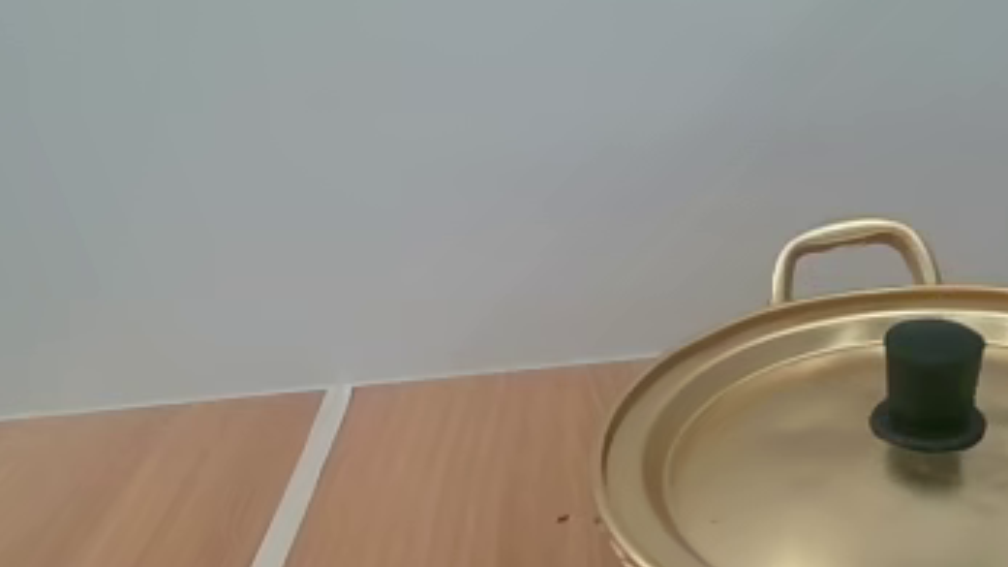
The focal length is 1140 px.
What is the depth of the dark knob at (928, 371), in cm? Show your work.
Physical span ~ 3.1 cm
Edges: (928, 321), (928, 452)
Span in the image = 452 - 321 = 131 px
Depth = focal length * physical span / span in the image = 1140 * 3.1 / 131 = 27.0 cm
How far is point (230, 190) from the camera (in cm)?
46.4
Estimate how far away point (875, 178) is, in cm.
45.6
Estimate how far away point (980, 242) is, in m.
0.469
